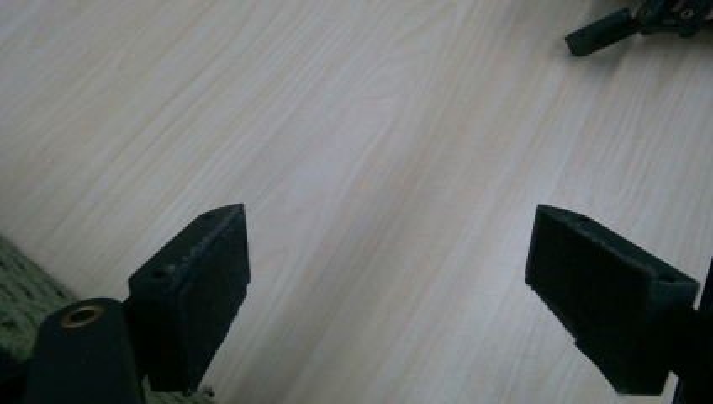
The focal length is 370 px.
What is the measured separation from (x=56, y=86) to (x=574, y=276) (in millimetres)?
339

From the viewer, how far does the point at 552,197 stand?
24.3 centimetres

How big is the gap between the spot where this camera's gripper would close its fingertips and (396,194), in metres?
0.130

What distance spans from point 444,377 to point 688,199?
207mm

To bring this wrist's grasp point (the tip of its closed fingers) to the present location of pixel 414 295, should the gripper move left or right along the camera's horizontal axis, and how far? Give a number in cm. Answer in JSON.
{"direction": "right", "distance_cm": 2.5}

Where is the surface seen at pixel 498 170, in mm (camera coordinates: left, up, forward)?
(-98, 21, 248)

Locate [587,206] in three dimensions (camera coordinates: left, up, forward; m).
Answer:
(-0.156, -0.003, 0.242)

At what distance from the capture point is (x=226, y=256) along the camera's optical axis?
8.2 centimetres

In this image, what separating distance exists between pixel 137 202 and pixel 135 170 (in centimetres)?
2.3

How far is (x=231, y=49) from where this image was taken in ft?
0.912

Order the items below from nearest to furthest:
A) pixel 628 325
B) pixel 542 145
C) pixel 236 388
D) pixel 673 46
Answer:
pixel 628 325 → pixel 236 388 → pixel 542 145 → pixel 673 46

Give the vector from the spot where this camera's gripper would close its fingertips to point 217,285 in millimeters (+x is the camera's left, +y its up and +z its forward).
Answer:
(40, -11, -34)

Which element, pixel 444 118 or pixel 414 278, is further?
pixel 444 118

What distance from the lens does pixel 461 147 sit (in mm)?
254

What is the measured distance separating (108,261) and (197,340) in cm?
19.6

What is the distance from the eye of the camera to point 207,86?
10.48 inches

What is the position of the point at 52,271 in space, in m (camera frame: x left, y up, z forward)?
(0.184, -0.043, 0.220)

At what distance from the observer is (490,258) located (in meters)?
0.229

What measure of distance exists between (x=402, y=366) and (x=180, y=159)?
0.194m

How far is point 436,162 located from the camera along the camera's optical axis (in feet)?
0.818

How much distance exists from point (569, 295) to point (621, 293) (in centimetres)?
1.4

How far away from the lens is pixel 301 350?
0.684 ft

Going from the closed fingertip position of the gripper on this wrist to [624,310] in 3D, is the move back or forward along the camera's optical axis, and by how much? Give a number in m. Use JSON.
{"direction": "back", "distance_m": 0.045}

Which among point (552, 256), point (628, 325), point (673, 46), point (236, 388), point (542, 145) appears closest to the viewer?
point (628, 325)

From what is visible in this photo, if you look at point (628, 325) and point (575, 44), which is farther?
point (575, 44)

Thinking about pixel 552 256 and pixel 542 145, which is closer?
pixel 552 256

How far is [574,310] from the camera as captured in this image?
8.0 centimetres
